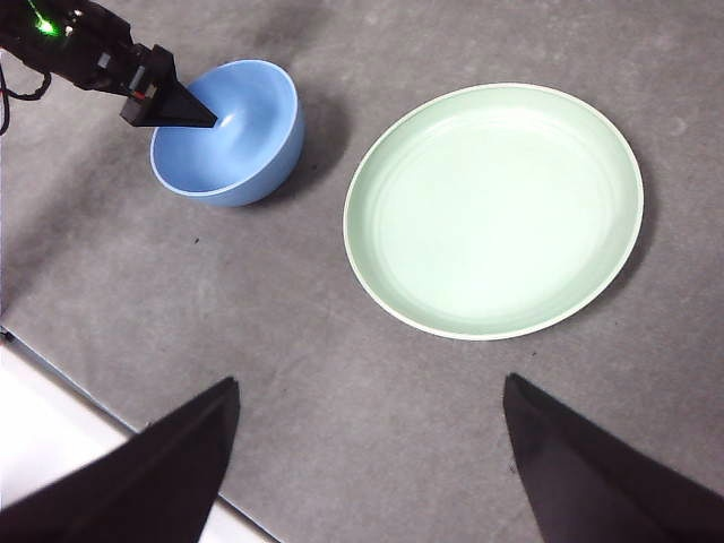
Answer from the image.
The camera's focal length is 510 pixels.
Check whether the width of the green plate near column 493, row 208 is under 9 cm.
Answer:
no
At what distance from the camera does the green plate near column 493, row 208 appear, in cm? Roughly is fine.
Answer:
approximately 37 cm
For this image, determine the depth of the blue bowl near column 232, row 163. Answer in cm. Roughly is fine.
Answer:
approximately 46 cm
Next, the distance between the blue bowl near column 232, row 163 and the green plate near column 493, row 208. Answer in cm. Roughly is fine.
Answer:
approximately 24 cm
